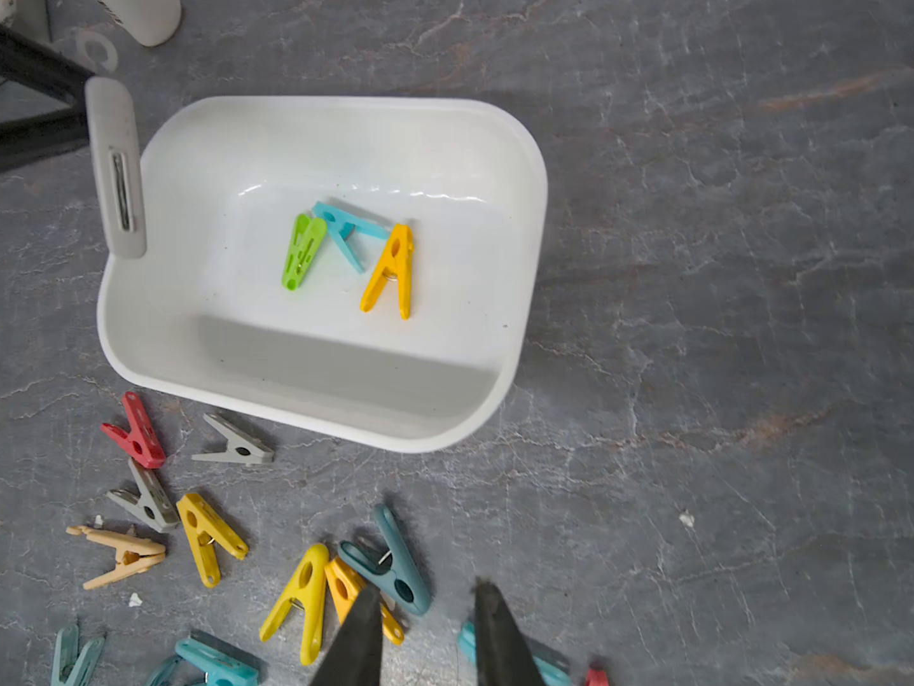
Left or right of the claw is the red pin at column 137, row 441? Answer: The red pin at column 137, row 441? left.
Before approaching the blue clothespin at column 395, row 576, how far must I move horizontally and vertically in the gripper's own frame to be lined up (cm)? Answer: It's 1.4 cm left and 10.9 cm down.
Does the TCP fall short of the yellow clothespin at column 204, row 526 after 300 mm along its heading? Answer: No.
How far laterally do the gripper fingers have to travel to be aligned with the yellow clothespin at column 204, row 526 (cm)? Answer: Should be 13.7 cm left.
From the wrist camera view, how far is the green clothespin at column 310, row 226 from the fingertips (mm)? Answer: Roughly 243 mm.
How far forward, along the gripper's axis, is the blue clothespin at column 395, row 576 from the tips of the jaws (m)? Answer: It's 0.099 m.
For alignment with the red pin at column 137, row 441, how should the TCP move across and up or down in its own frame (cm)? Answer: The gripper should go 19.6 cm left and 8.5 cm down.
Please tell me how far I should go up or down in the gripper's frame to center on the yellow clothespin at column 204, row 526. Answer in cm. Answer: Go 11.5 cm down.
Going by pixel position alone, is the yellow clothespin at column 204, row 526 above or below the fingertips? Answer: In the photo, the yellow clothespin at column 204, row 526 is above the fingertips.
